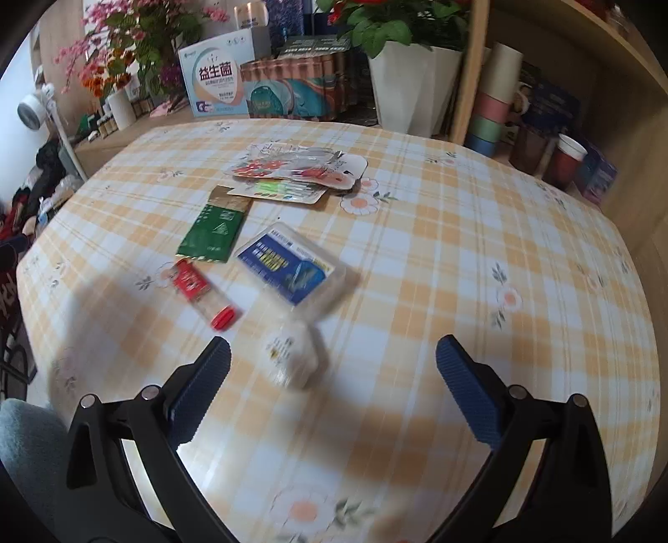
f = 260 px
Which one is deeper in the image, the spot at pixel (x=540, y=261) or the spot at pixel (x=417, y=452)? spot at pixel (x=540, y=261)
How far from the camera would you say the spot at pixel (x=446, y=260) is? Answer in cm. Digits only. 22.0
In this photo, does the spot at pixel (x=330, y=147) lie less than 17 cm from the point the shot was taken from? no
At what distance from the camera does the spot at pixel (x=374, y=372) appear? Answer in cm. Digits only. 16.2
